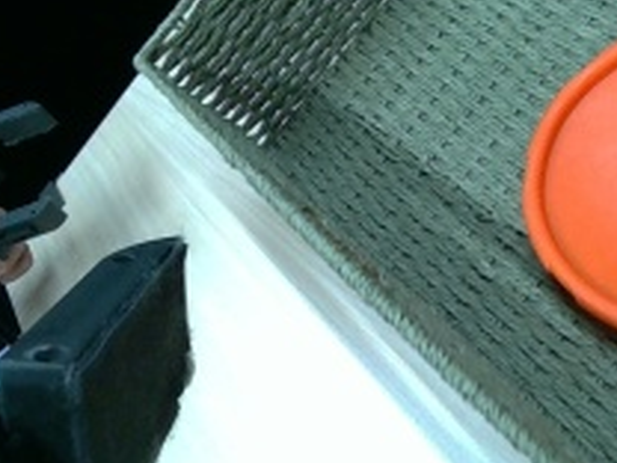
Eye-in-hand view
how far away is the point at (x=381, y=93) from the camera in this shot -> The camera is 0.402 metres from the point at (x=381, y=93).
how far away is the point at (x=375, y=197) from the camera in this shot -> The camera is 0.373 metres from the point at (x=375, y=197).
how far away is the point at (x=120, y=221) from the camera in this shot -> The camera is 0.544 metres from the point at (x=120, y=221).
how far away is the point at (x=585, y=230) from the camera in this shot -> The camera is 0.271 metres from the point at (x=585, y=230).
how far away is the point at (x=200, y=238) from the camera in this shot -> The camera is 0.470 metres from the point at (x=200, y=238).
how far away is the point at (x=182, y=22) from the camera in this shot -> The camera is 0.368 metres from the point at (x=182, y=22).
